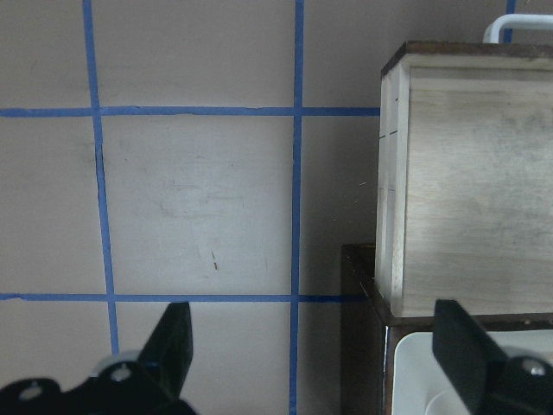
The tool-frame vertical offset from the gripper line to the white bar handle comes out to fifteen centimetres up.
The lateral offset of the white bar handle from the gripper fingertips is twenty centimetres right.
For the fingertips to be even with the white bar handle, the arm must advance twenty-two centimetres.
